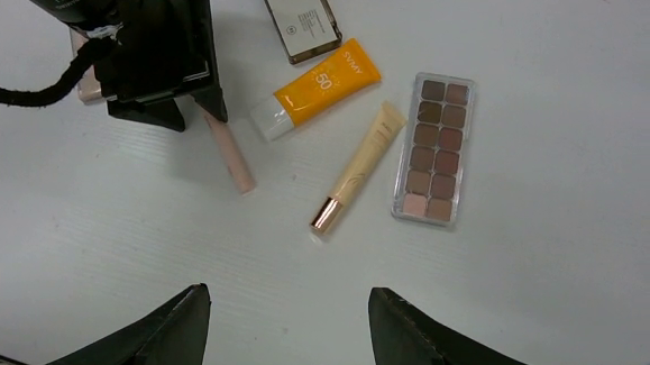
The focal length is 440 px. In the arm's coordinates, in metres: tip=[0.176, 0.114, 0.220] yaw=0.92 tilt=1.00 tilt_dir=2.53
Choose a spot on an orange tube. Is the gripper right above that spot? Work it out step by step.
Orange tube: pixel (322, 88)
Where the gripper would land: (309, 298)
Error right in the image ≈ 0.015 m
Error up in the image ≈ 0.177 m
Image right, in the arm's axes = (cos(yaw), sin(yaw)) = (cos(0.92), sin(0.92)) = (0.606, 0.796)
Image up, in the arm's axes = (-sin(yaw), cos(yaw)) = (-0.796, 0.606)
Move = error right × image right + error up × image up = 0.015 × (0.606, 0.796) + 0.177 × (-0.796, 0.606) = (-0.132, 0.119) m
New position = tip + move = (0.176, 0.114) + (-0.132, 0.119) = (0.044, 0.233) m
Length of the move = √((-0.132)² + 0.119²) = 0.178 m
Lined up (within 0.02 m)? 0.178 ≥ 0.02, so no
